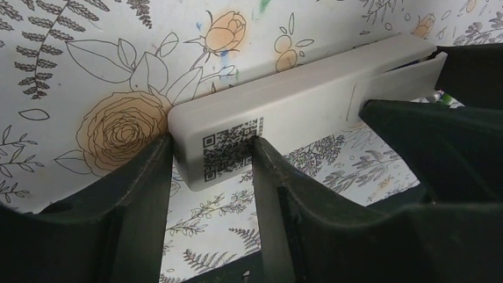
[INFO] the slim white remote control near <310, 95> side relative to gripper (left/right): right
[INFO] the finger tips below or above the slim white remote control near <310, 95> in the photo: below
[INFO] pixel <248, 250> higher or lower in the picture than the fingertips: lower
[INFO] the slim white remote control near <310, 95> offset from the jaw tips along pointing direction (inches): 0.7
